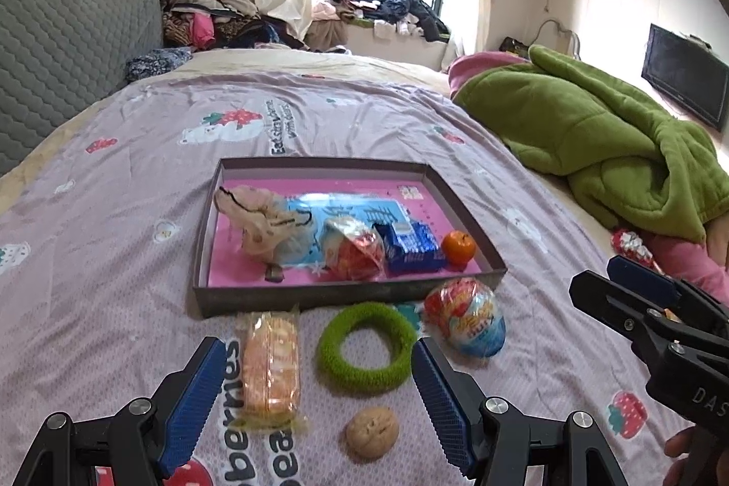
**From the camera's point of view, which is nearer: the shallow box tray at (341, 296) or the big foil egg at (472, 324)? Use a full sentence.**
Between the shallow box tray at (341, 296) and the big foil egg at (472, 324), the one more in the foreground is the big foil egg.

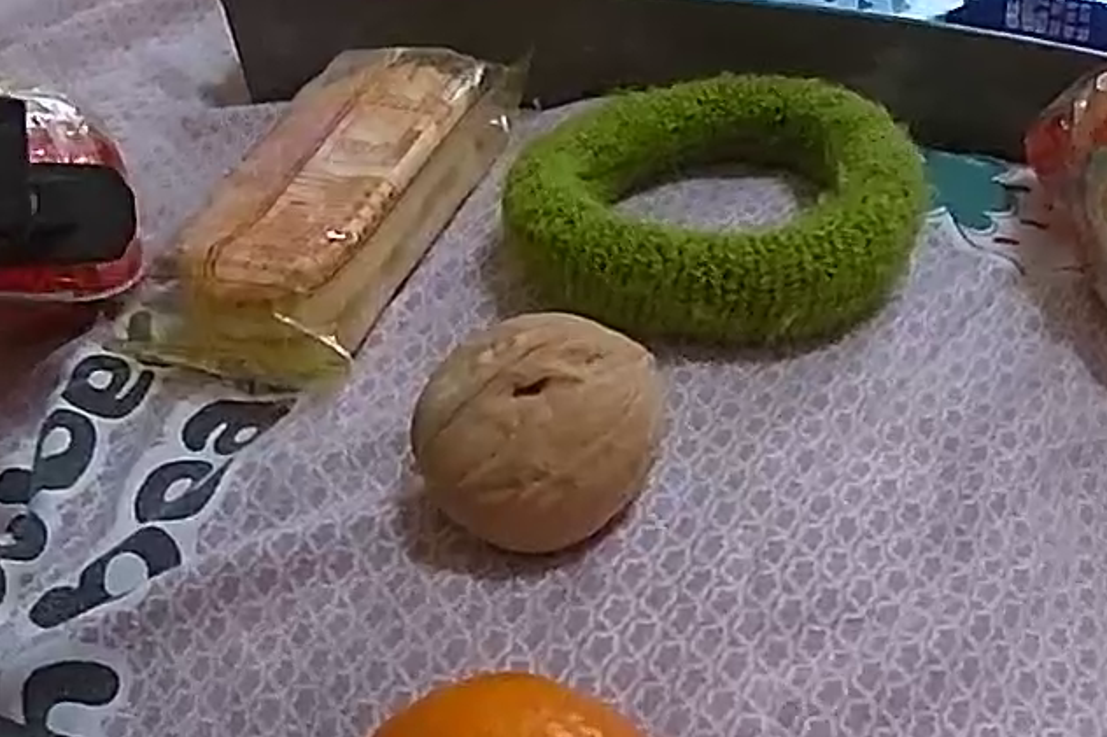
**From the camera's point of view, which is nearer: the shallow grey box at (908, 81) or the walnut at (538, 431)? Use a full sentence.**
Between the shallow grey box at (908, 81) and the walnut at (538, 431), the one more in the foreground is the walnut.

